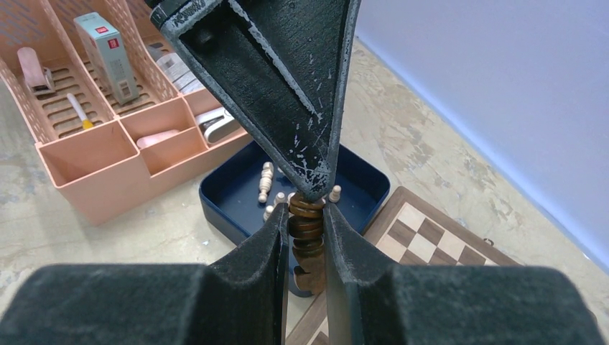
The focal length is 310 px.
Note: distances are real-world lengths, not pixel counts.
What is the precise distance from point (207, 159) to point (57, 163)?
6.47 inches

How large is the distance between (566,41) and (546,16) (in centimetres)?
4.5

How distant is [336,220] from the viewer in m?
0.12

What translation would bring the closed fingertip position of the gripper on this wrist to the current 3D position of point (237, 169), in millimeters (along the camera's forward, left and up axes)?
(278, 98, 27)

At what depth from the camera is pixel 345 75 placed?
4.53 inches

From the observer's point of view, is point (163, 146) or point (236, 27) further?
point (163, 146)

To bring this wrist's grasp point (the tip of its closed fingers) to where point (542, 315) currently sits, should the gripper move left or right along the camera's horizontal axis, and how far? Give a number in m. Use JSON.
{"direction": "right", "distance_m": 0.025}

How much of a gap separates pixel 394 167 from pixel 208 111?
0.980 feet

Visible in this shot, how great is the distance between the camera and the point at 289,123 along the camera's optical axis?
0.12 meters

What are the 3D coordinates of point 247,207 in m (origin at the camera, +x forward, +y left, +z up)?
(0.423, 0.085, -0.040)

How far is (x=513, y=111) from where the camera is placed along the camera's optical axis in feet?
1.67

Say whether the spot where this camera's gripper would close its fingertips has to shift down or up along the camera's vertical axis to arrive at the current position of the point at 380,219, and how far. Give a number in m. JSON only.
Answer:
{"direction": "down", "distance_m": 0.041}

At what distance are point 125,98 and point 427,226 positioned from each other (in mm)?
490

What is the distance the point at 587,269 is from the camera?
0.45 metres

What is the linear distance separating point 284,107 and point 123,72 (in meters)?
0.45

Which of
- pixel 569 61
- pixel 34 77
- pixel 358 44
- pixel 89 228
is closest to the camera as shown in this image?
pixel 89 228

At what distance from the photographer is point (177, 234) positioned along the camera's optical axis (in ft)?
1.27

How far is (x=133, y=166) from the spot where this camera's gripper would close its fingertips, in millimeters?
280

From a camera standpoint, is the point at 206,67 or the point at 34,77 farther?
the point at 34,77

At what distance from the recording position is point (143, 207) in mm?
402

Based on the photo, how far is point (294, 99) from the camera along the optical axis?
0.12 m

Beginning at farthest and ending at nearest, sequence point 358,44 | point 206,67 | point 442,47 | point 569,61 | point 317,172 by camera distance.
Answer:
point 358,44
point 442,47
point 569,61
point 317,172
point 206,67

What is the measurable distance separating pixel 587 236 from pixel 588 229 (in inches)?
0.47

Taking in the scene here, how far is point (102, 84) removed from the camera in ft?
1.60

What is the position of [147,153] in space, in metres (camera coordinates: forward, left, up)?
(0.386, 0.202, 0.030)

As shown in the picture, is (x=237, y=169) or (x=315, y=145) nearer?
(x=315, y=145)

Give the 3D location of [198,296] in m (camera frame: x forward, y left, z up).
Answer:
(0.035, 0.012, -0.013)
